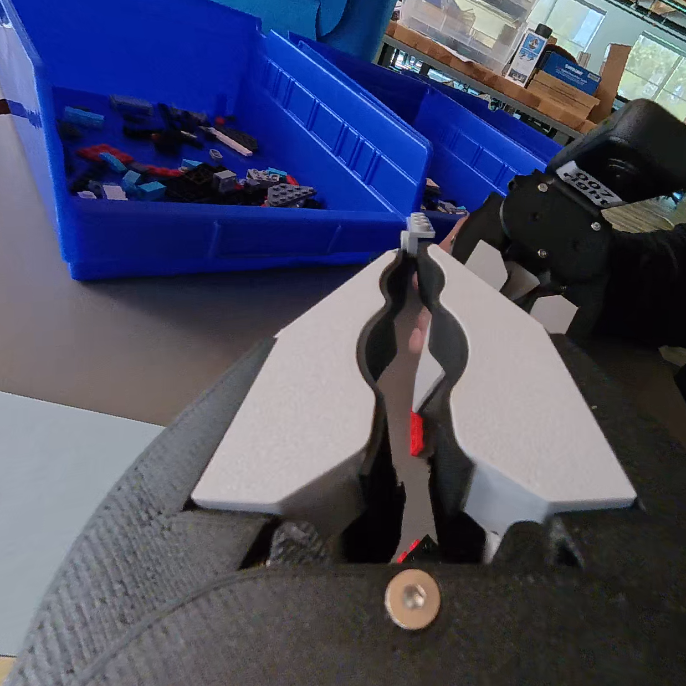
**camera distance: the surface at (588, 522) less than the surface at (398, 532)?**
yes

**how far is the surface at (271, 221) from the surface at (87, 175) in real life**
138 millimetres

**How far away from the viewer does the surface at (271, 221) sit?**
251 millimetres

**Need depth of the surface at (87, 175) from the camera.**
303 millimetres

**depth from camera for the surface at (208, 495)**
72 millimetres

